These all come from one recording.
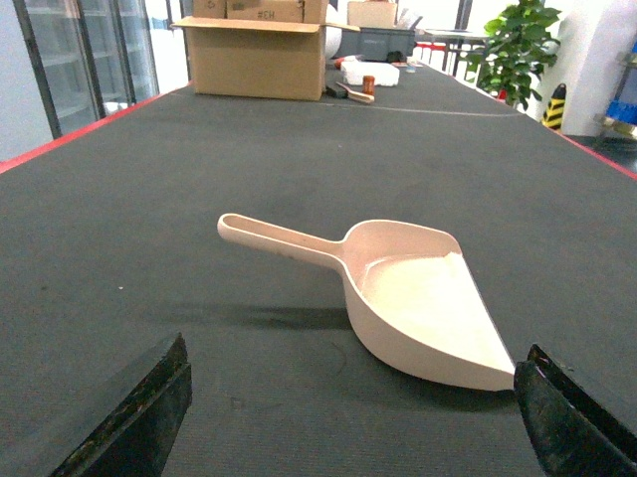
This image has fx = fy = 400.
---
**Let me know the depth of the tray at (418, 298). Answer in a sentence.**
The tray at (418, 298) appears at a camera distance of 451 millimetres.

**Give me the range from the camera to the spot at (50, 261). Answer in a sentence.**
From the viewpoint of this photo, the spot at (50, 261) is 503 millimetres away.

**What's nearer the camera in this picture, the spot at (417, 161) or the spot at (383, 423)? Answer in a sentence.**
When the spot at (417, 161) and the spot at (383, 423) are compared by distance to the camera, the closer is the spot at (383, 423).

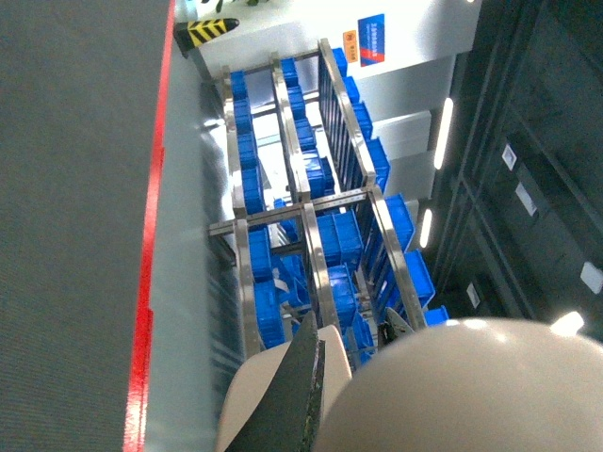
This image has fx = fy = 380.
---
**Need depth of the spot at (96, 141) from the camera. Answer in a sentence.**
The distance from the camera to the spot at (96, 141) is 402 millimetres.

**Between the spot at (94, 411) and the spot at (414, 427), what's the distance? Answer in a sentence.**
The spot at (414, 427) lies at a distance from the spot at (94, 411) of about 321 millimetres.

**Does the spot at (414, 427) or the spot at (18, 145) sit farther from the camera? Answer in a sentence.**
Checking the spot at (414, 427) against the spot at (18, 145), the farther from the camera turns out to be the spot at (18, 145).

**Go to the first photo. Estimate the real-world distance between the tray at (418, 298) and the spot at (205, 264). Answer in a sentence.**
A straight line from the tray at (418, 298) to the spot at (205, 264) would be 268 millimetres long.

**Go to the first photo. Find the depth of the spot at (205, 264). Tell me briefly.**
The camera depth at the spot at (205, 264) is 513 millimetres.

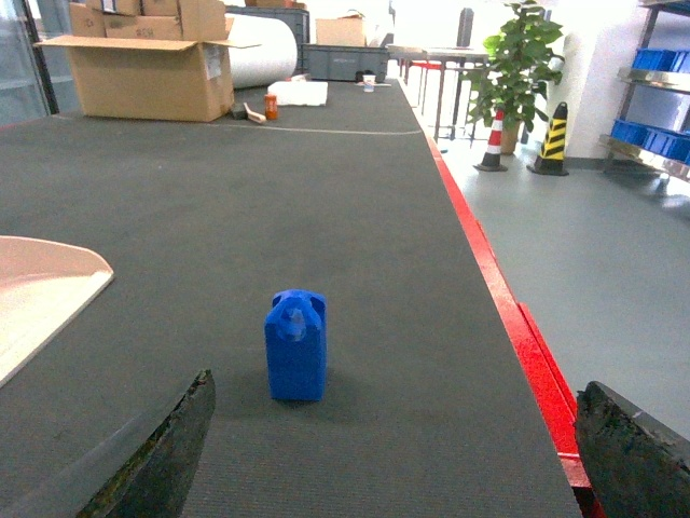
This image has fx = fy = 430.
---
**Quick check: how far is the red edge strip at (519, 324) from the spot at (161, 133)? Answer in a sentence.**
A string stretched from the red edge strip at (519, 324) to the spot at (161, 133) would measure 1207 millimetres.

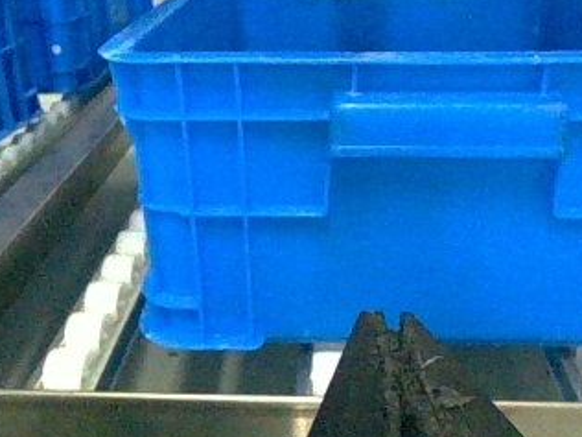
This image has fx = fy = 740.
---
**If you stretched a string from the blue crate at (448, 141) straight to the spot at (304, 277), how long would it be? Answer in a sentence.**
The blue crate at (448, 141) and the spot at (304, 277) sit about 108 millimetres from each other.

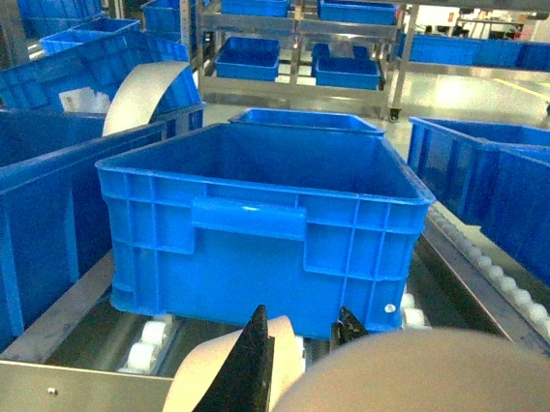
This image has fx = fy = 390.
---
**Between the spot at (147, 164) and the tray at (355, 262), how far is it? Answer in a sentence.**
The distance separating the tray at (355, 262) and the spot at (147, 164) is roughly 267 millimetres.

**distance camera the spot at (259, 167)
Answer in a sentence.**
Seen from the camera, the spot at (259, 167) lies at a depth of 786 millimetres.

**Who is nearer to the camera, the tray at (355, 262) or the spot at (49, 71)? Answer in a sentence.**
Depth-wise, of the tray at (355, 262) and the spot at (49, 71), the nearer is the tray at (355, 262).

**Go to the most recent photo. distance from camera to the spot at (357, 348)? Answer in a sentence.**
Measured from the camera, the spot at (357, 348) is 67 millimetres away.

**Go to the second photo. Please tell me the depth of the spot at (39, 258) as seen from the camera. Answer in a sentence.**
From the lens, the spot at (39, 258) is about 282 millimetres away.

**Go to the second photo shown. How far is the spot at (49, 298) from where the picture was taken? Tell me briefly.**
The spot at (49, 298) sits 283 millimetres from the camera.

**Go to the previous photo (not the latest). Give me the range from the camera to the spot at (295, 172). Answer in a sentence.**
The spot at (295, 172) has a depth from the camera of 354 millimetres.

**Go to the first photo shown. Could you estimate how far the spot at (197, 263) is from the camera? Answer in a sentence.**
The picture puts the spot at (197, 263) at a depth of 512 millimetres.

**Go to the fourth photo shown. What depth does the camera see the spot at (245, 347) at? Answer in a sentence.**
The camera sees the spot at (245, 347) at a depth of 402 millimetres.

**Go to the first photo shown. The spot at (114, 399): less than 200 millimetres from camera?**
yes

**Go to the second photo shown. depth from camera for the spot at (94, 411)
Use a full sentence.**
The distance from the camera to the spot at (94, 411) comes out to 298 millimetres.

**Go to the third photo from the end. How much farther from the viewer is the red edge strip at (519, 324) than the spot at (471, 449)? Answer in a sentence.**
From the camera, the red edge strip at (519, 324) is more distant than the spot at (471, 449) by 152 millimetres.

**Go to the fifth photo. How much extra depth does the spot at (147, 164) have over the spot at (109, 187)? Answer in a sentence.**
The camera's distance to the spot at (147, 164) is greater than its distance to the spot at (109, 187) by 94 millimetres.

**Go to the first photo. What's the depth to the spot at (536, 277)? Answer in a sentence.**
The spot at (536, 277) lies at roughly 496 millimetres from the camera.

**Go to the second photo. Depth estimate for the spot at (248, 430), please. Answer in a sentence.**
By my estimate, the spot at (248, 430) is 69 millimetres from the camera.

